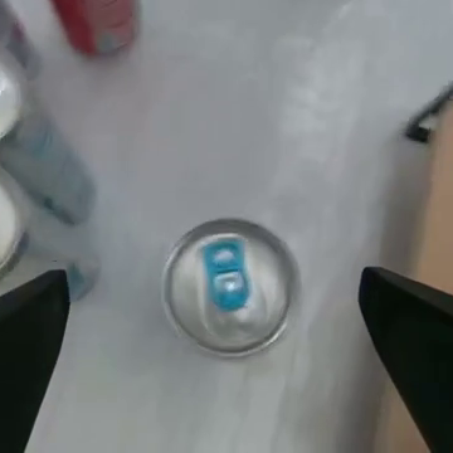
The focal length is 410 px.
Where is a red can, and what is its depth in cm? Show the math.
Position in the image: (100, 20)
Edge pixels: (64, 27), (137, 27)
Span in the image = 137 − 64 = 73 px
Real span ≈ 5.2 cm
Distance from the camera = focal length × real span ÷ span in the image = 410 × 5.2 ÷ 73 = 29.2 cm
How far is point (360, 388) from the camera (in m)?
0.265
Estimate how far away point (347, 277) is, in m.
0.282
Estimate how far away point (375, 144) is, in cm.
30.5
